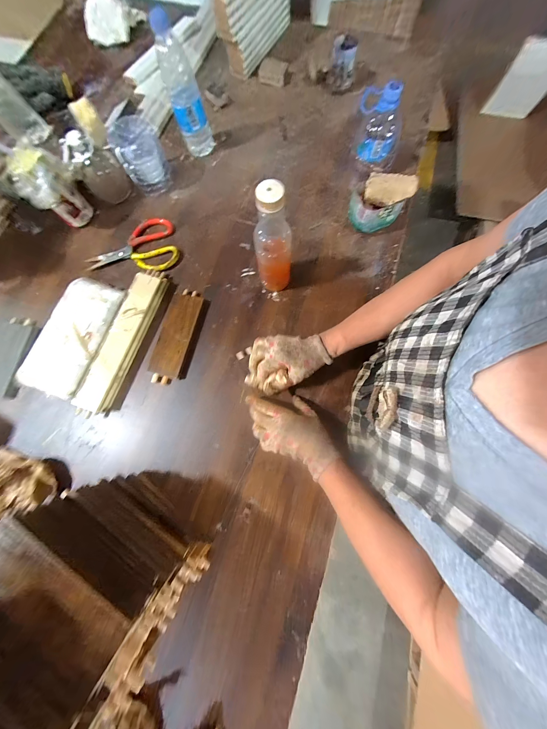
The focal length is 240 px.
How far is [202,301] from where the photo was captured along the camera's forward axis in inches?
19.97

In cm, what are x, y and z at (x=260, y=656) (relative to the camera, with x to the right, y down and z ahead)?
(-2.0, 44.9, 36.6)

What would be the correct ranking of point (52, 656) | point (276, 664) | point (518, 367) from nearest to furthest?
1. point (518, 367)
2. point (52, 656)
3. point (276, 664)

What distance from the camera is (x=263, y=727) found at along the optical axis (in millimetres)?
347

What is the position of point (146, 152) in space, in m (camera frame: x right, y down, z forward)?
(-0.286, -0.478, 0.536)

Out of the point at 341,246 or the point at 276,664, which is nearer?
the point at 276,664

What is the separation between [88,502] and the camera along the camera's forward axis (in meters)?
0.332

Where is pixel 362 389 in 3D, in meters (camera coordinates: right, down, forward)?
(0.144, 0.040, 0.385)

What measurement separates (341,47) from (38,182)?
2.350 feet

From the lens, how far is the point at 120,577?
27.1 centimetres

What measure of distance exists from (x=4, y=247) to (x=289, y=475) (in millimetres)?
799

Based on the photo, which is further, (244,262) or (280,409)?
(244,262)

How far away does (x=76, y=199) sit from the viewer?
520 mm

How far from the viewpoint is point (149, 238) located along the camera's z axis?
0.539m

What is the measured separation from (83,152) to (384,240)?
64.9cm

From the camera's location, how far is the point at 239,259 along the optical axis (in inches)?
21.06

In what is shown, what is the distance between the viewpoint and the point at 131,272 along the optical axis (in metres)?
0.536

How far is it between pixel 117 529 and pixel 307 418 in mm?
307

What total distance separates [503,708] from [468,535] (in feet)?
0.384

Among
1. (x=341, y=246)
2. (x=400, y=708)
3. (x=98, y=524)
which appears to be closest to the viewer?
(x=98, y=524)

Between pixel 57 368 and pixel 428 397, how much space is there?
0.579 m

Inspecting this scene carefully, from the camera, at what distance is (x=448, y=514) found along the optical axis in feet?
0.567

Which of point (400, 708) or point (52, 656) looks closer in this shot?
point (52, 656)
